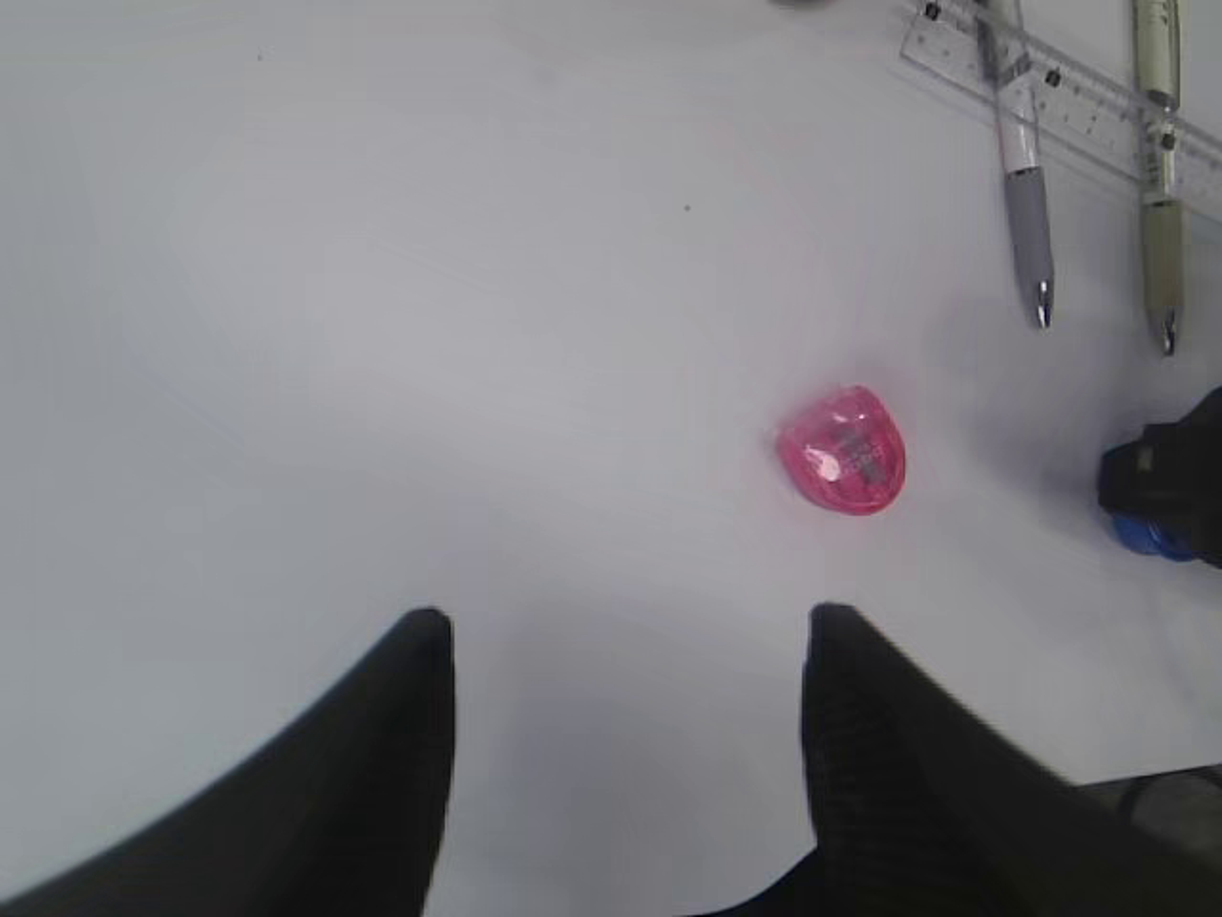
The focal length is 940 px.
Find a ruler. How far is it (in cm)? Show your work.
Pixel: (1089, 113)
Endpoints: (1055, 140), (1093, 72)
Apparent size = √((1093 - 1055)² + (140 - 72)²) = 78 px
Actual size ≈ 2.8 cm
Distance = focal length × actual size / apparent size = 940 × 2.8 / 78 = 33.7 cm
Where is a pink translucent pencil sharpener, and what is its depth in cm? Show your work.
Pixel: (842, 444)
Endpoints: (815, 404), (879, 510)
Apparent size = √((879 - 815)² + (510 - 404)²) = 124 px
Actual size ≈ 4.2 cm
Distance = focal length × actual size / apparent size = 940 × 4.2 / 124 = 31.8 cm
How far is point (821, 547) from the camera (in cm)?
33.1
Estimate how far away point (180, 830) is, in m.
0.072
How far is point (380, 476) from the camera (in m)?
0.304
